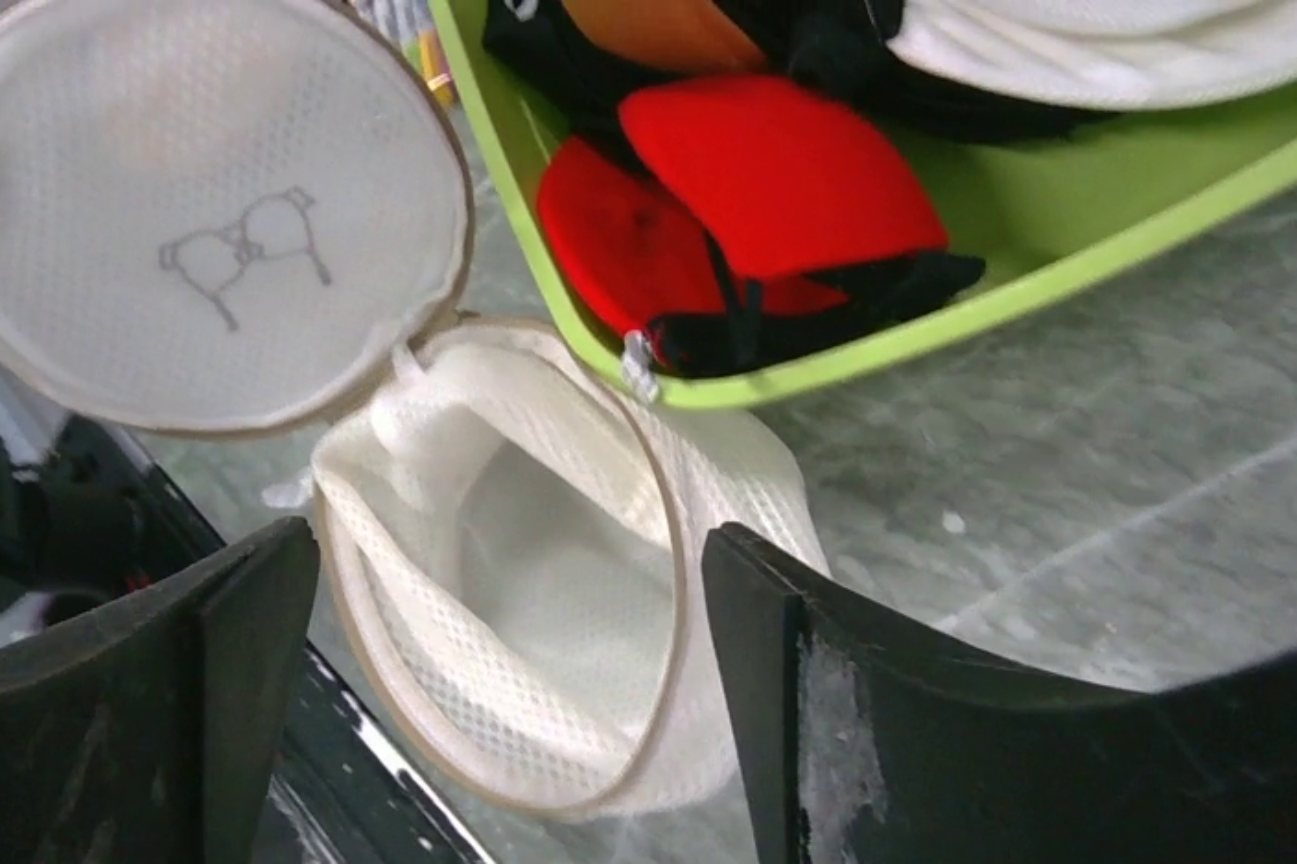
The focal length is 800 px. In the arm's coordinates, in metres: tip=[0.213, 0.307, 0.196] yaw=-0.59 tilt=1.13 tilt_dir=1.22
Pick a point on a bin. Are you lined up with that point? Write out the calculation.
Bin: pixel (946, 321)
Where the gripper would land, going straight down: (748, 572)
Offset right in the image: about 0.078 m
Offset up in the image: about 0.064 m
Image right, in the arm's axes = (cos(yaw), sin(yaw)) = (cos(-0.59), sin(-0.59)) = (0.831, -0.556)
Image up, in the arm's axes = (-sin(yaw), cos(yaw)) = (0.556, 0.831)
Move = offset right * image right + offset up * image up = 0.078 * (0.831, -0.556) + 0.064 * (0.556, 0.831) = (0.100, 0.010) m
New position = tip + move = (0.213, 0.307) + (0.100, 0.010) = (0.313, 0.317) m
Length of the move = sqrt(0.100^2 + 0.010^2) = 0.100 m
Lined up (within 0.02 m)? 0.100 >= 0.02, so no
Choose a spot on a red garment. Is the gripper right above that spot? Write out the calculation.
Red garment: pixel (776, 174)
Where the gripper would land, going straight down: (748, 572)
Offset right in the image: about 0.039 m
Offset up in the image: about 0.105 m
Image right, in the arm's axes = (cos(yaw), sin(yaw)) = (cos(-0.59), sin(-0.59)) = (0.831, -0.556)
Image up, in the arm's axes = (-sin(yaw), cos(yaw)) = (0.556, 0.831)
Move = offset right * image right + offset up * image up = 0.039 * (0.831, -0.556) + 0.105 * (0.556, 0.831) = (0.091, 0.066) m
New position = tip + move = (0.213, 0.307) + (0.091, 0.066) = (0.304, 0.373) m
Length of the move = sqrt(0.091^2 + 0.066^2) = 0.112 m
Lined up (within 0.02 m)? 0.112 >= 0.02, so no
